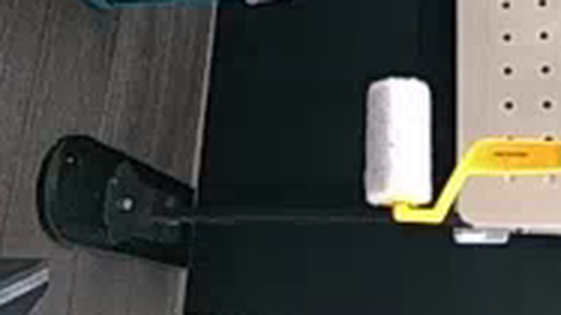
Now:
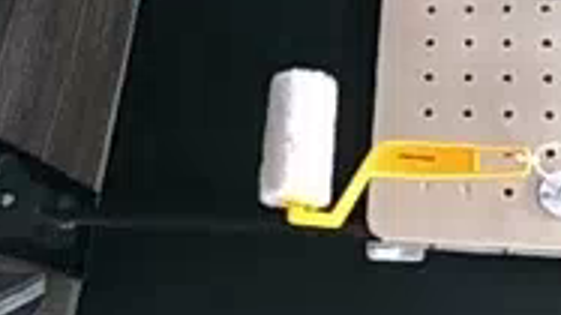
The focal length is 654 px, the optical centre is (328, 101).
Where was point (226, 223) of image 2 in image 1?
[322, 216]
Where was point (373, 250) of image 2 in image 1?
[460, 235]
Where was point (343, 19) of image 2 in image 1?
[415, 14]
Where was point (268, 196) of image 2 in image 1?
[374, 196]
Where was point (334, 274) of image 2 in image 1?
[420, 258]
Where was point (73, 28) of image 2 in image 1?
[165, 39]
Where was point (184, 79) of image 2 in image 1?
[266, 78]
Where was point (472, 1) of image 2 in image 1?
out of view
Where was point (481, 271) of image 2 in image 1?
out of view
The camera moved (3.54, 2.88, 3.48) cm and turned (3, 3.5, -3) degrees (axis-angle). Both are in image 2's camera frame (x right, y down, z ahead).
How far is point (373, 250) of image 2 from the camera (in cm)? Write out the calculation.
In image 1: (460, 235)
Lens distortion: small
With the camera's turn undone = (460, 235) rotated by (-3, -3.5, 3) degrees = (412, 275)
Shift in x = 412 - 373 = 39 px
Pixels from centre = 412 - 328 = 84 px
Depth = (focal length * move right - pixels from centre * move ahead) / shift = (654 * 3.54 - 84 * 3.48) / 39 = (2315.16 - 292.32) / 39 = 2022.84 / 39 = 51.9 cm
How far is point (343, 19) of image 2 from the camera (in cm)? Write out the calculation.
In image 1: (415, 14)
Lens distortion: small
With the camera's turn undone = (415, 14) rotated by (-3, -3.5, 3) degrees = (378, 53)
Shift in x = 378 - 343 = 35 px
Pixels from centre = 378 - 328 = 50 px
Depth = (focal length * move right - pixels from centre * move ahead) / shift = (654 * 3.54 - 50 * 3.48) / 35 = (2315.16 - 174) / 35 = 2141.16 / 35 = 61.2 cm
